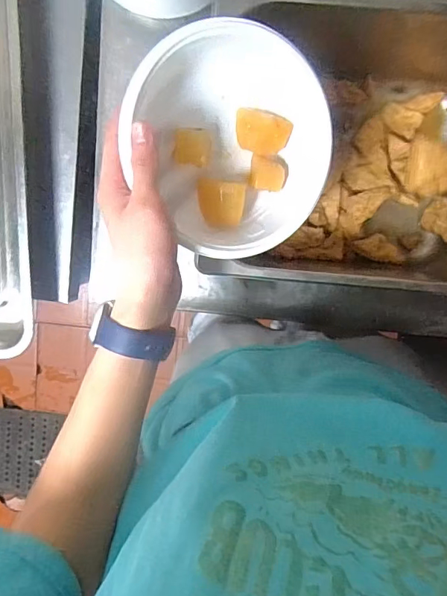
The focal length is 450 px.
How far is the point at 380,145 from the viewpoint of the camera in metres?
0.545

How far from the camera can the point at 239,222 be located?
0.411 metres

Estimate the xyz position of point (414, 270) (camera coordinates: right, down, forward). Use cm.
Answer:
(23.3, -3.3, 55.1)

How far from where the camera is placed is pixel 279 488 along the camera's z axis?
265 mm

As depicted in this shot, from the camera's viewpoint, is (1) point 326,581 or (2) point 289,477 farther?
(2) point 289,477

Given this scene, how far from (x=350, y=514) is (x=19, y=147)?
19.75 inches

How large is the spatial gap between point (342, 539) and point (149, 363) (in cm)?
17.3

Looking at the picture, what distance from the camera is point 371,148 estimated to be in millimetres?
547

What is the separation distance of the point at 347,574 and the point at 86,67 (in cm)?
58.6

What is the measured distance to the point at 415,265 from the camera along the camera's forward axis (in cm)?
54.7

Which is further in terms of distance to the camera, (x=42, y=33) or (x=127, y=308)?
(x=42, y=33)

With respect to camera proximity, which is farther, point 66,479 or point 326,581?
point 66,479

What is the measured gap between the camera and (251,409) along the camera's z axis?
0.327m

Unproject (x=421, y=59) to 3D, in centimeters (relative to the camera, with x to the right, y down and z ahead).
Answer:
(23.9, -28.9, 54.6)

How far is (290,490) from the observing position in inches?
10.39

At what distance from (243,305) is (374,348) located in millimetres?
174

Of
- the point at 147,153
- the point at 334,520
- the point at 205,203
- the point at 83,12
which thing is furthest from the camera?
the point at 83,12

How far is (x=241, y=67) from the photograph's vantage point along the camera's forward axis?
39.6cm

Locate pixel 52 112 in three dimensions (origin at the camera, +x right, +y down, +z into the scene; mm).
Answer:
(-215, -233, 569)

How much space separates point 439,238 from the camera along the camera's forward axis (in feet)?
1.818

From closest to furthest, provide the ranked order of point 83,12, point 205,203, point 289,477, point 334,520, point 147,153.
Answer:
1. point 334,520
2. point 289,477
3. point 147,153
4. point 205,203
5. point 83,12

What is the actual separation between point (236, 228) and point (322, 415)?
0.179 metres

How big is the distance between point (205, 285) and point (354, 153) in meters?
0.246
